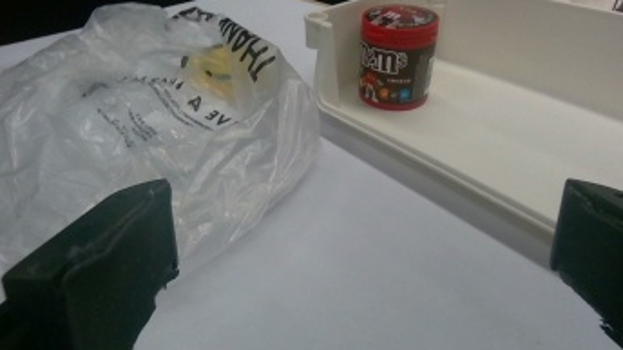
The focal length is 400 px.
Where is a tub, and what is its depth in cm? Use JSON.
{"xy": [399, 55], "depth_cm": 31.4}
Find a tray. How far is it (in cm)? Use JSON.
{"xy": [524, 216], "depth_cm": 23.2}
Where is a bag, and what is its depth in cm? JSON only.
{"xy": [125, 124], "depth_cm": 31.9}
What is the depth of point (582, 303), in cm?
20.8
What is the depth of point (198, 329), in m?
0.19
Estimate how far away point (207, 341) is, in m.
0.19
